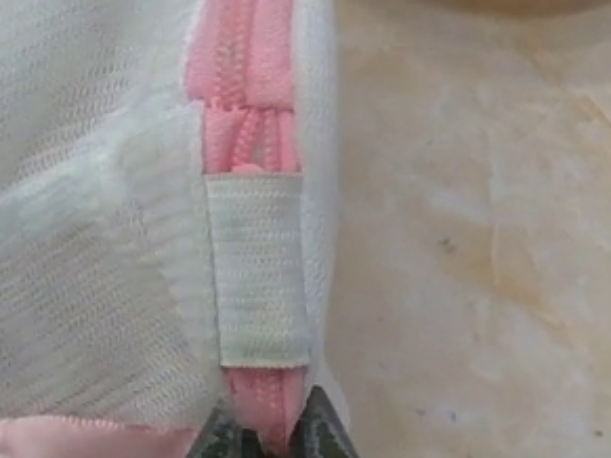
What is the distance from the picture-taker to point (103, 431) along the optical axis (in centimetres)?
13.7

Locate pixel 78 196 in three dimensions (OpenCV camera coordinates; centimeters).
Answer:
(-3.2, -0.4, 12.9)

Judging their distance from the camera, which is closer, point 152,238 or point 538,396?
point 152,238

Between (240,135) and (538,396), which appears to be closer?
(240,135)

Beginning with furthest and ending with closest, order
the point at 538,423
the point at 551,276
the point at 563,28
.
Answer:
the point at 563,28, the point at 551,276, the point at 538,423

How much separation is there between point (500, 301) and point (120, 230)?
0.769 feet

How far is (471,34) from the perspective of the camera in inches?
15.53

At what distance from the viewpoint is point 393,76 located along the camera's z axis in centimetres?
37.6

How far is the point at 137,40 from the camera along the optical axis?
135 millimetres

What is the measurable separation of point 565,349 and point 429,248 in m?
0.06

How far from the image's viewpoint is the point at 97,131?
0.437ft

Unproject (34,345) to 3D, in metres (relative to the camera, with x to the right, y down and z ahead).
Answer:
(-0.041, 0.018, 0.135)

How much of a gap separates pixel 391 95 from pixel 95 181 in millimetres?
256

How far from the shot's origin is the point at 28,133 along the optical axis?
0.453ft

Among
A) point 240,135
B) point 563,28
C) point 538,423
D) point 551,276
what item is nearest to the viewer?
point 240,135

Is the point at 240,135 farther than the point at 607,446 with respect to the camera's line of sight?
No

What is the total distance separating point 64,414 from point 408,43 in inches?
11.08

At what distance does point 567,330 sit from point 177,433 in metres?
0.23

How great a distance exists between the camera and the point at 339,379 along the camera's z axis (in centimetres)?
31.2

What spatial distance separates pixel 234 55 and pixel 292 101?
0.01m

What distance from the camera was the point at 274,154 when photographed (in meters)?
0.12

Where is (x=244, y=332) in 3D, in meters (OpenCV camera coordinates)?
(-0.008, 0.014, 0.123)

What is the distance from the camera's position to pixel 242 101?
11.9 cm
